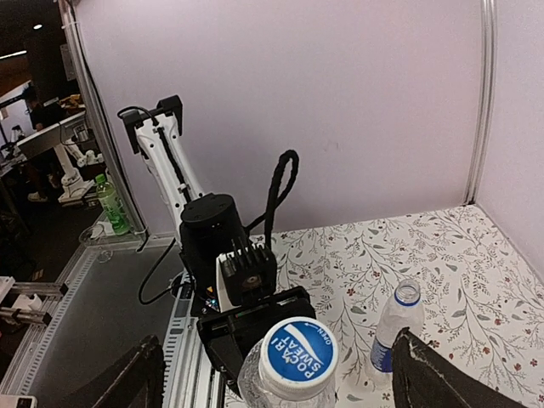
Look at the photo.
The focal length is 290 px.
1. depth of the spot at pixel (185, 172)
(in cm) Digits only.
37.4
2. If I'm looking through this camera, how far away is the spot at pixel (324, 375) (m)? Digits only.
0.090
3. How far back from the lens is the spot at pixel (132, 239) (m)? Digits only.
0.827
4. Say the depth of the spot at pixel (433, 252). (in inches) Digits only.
24.3
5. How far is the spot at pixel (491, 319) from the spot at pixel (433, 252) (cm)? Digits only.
22.5
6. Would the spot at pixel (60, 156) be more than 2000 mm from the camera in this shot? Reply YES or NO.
NO
